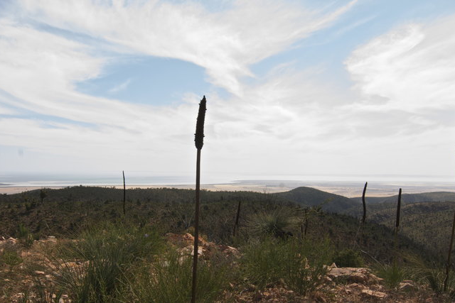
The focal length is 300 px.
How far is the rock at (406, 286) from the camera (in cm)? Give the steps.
Edge pixels: (398, 286), (414, 286)
Physical size ≈ 34.0 cm
Size in pixels = 414 - 398 = 16 px
Depth = focal length * physical size / size in pixels = 300 * 34.0 / 16 = 637.5 cm
